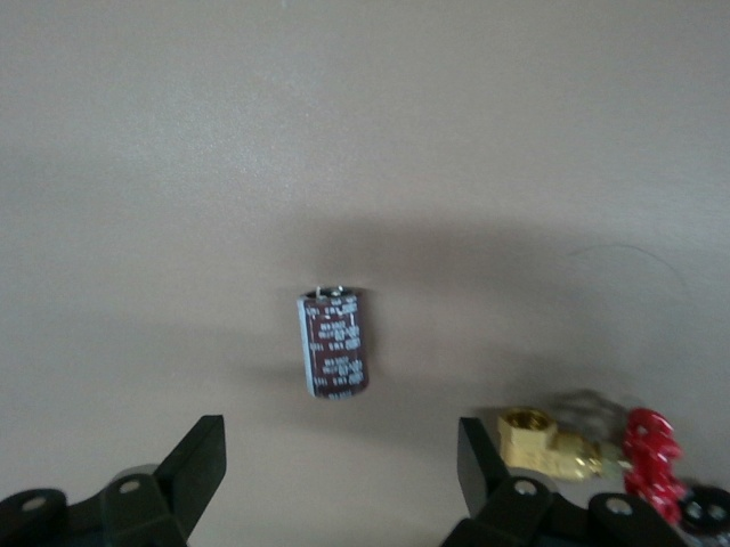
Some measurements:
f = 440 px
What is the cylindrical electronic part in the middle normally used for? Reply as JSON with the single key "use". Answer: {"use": "storing and releasing electrical charge in a circuit"}
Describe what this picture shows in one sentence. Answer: A dark cylindrical component with pale printed text lies on a plain light surface, with black gripper fingers at the bottom edge and a brass fitting and a shiny red object near the lower right.
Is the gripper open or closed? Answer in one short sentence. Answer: The gripper is open.
Depth estimate for the electrolytic capacitor at column 333, row 341, please. A rough figure will do. Answer: 199 mm
